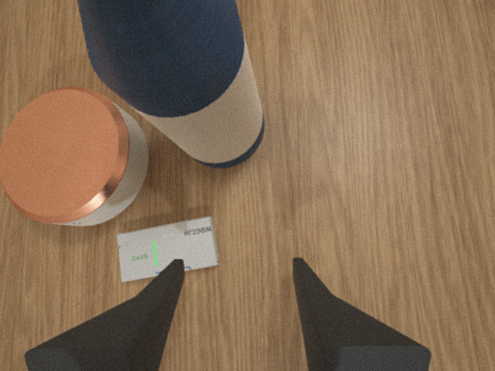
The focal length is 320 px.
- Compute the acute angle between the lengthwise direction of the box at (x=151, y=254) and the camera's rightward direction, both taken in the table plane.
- approximately 10°
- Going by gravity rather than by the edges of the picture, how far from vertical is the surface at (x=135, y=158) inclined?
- approximately 0°
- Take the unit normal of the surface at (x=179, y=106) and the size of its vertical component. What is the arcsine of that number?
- approximately 0°
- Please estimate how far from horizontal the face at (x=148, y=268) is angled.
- approximately 0°
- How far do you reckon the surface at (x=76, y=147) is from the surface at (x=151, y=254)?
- approximately 8 cm
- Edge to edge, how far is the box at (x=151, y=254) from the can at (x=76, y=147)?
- approximately 1 cm
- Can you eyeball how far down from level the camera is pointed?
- approximately 77°
